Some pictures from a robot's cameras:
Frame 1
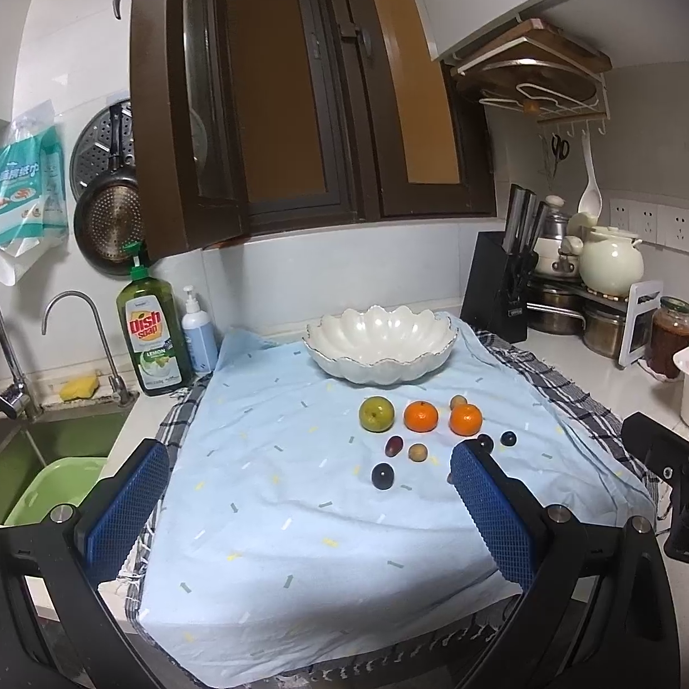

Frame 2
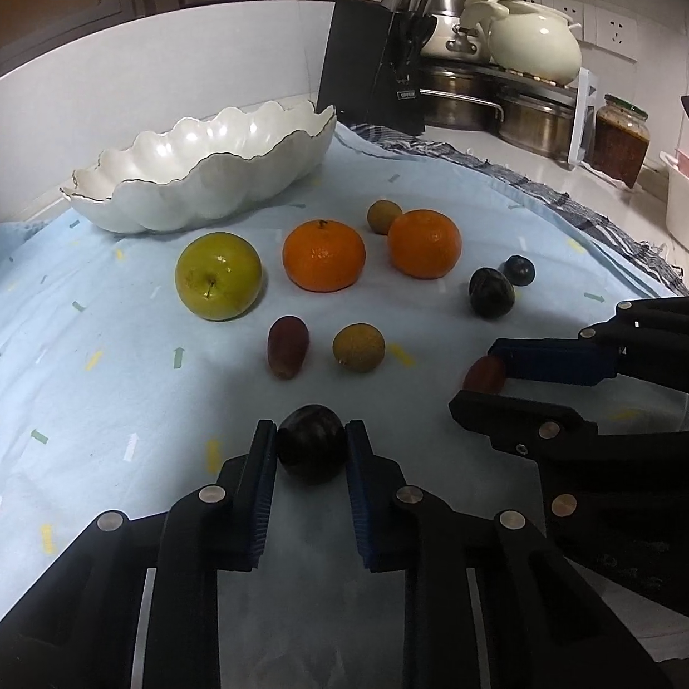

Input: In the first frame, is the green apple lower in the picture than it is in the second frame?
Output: yes
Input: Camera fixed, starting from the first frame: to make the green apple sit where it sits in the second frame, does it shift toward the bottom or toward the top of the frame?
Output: toward the top
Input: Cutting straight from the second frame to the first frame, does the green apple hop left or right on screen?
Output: right
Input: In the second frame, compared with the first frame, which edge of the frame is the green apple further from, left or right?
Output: right
